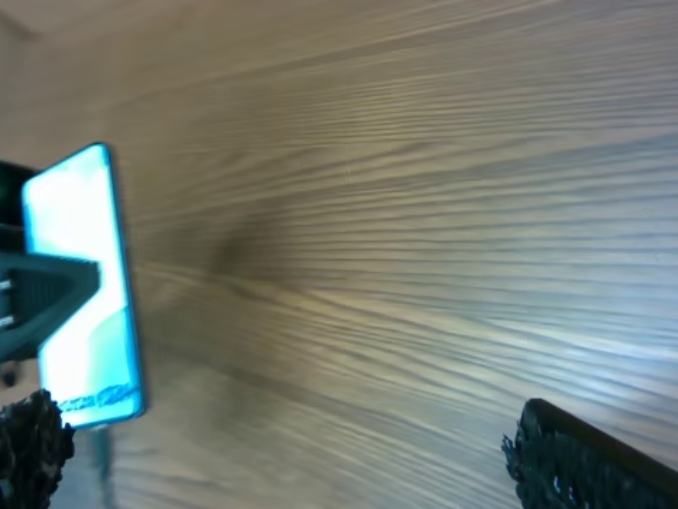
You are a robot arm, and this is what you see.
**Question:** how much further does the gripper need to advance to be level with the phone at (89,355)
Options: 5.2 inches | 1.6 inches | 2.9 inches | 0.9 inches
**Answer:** 5.2 inches

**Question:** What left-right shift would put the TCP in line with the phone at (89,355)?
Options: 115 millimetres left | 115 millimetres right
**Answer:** 115 millimetres left

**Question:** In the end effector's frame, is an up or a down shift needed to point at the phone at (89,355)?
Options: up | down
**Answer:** down

